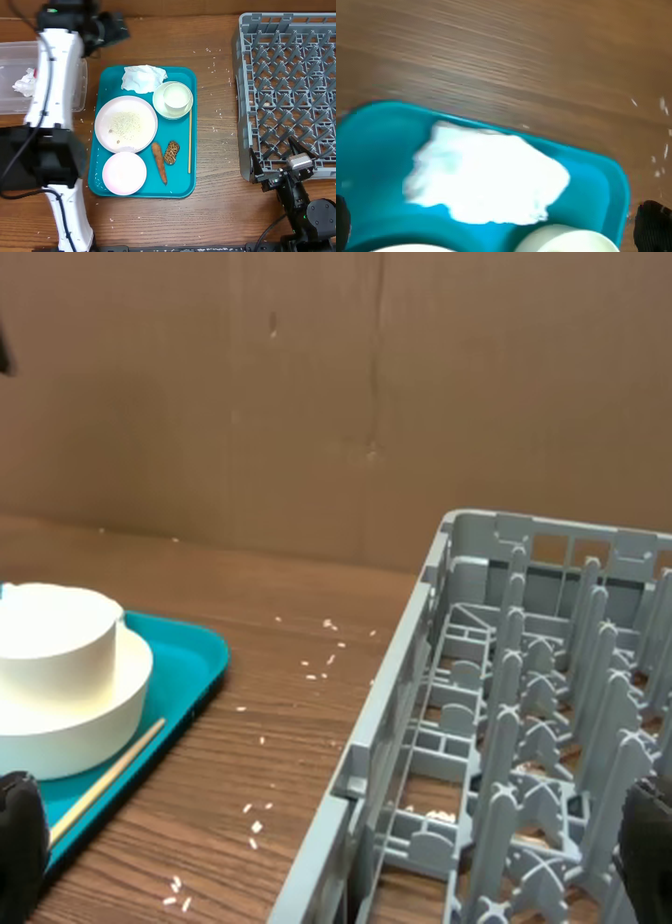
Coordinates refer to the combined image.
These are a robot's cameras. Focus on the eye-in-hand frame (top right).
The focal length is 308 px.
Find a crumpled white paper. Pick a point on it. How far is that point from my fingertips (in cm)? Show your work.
Where the fingertips would meet: at (490, 212), depth: about 9.5 cm
Crumpled white paper: at (488, 173), depth: about 27.4 cm
Ahead = object depth - fingertip depth = 27.4 - 9.5 = 17.9 cm
Right of the fingertips: about -0.4 cm
Down from the fingertips: about 2.8 cm
Total distance = sqrt(ahead^2 + right^2 + down^2) = sqrt(17.9^2 + (-0.4)^2 + 2.8^2) = 18.1 cm
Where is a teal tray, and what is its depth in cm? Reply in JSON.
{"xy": [365, 141], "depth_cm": 25.7}
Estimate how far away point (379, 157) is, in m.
0.261
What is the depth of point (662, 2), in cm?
36.6
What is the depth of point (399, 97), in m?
0.269
